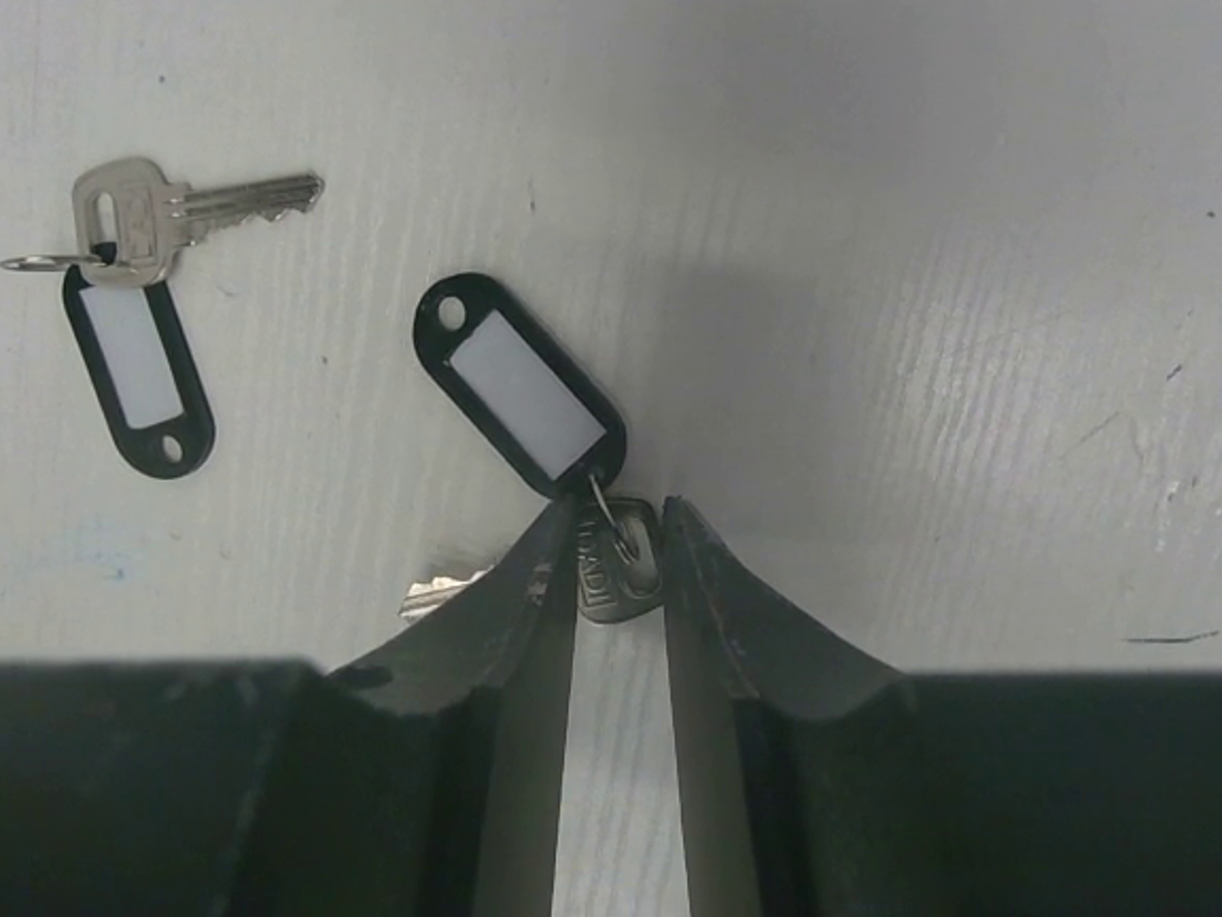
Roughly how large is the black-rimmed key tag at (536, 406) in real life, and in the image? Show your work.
Physical size ≈ 4.9 cm
Edges: (430, 288), (608, 485)
Size in pixels = √((608 - 430)² + (485 - 288)²) = 266 px
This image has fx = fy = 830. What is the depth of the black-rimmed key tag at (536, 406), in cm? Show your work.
Depth = focal length × physical size / size in pixels = 830 × 4.9 / 266 = 15.3 cm
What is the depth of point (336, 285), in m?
0.157
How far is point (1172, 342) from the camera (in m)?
0.131
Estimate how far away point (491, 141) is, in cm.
14.6
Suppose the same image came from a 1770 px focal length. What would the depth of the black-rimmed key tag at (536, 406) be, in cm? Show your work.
Depth = focal length × physical size / size in pixels = 1770 × 4.9 / 266 = 32.6 cm
